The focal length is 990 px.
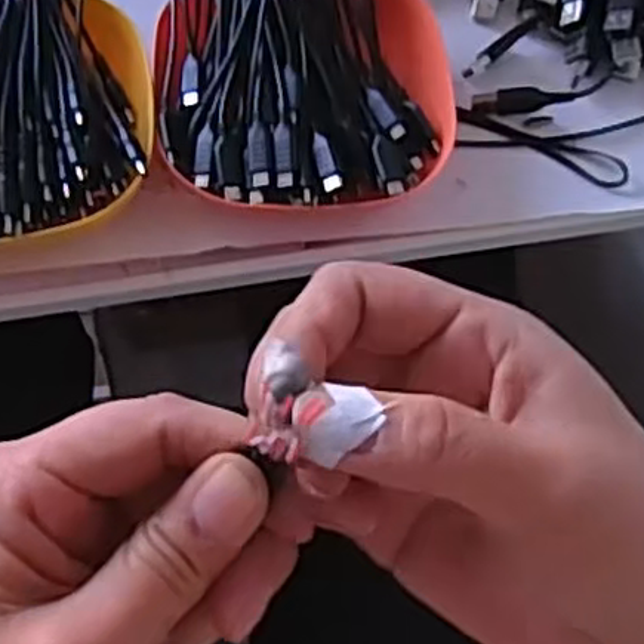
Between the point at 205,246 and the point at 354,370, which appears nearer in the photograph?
the point at 354,370

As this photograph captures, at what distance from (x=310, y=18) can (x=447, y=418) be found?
28.7cm

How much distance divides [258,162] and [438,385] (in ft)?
0.655

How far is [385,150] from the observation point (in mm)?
441

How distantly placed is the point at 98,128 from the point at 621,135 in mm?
251

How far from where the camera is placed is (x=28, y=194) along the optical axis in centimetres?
41.1

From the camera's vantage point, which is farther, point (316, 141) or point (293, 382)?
point (316, 141)

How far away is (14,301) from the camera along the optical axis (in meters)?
0.428

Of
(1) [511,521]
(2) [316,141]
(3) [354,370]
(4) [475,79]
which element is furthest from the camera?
(4) [475,79]

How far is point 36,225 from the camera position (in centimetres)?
41.6

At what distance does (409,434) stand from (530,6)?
35.9 centimetres

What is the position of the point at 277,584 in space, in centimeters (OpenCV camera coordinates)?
(-1.1, 6.0, 23.6)

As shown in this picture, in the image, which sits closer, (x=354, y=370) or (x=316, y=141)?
(x=354, y=370)

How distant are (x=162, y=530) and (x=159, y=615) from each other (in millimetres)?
17

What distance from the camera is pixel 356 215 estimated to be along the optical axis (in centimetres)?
45.7

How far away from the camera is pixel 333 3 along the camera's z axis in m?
0.469

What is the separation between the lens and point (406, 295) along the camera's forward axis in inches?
9.81

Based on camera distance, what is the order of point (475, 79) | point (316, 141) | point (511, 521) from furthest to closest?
point (475, 79) > point (316, 141) > point (511, 521)

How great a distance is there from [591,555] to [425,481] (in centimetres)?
4.2

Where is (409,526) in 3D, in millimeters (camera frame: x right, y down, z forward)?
(22, 54, 277)

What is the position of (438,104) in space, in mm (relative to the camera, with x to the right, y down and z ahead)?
(53, -100, 456)

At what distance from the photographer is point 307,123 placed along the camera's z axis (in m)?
0.435

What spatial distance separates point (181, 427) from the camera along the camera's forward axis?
0.752ft
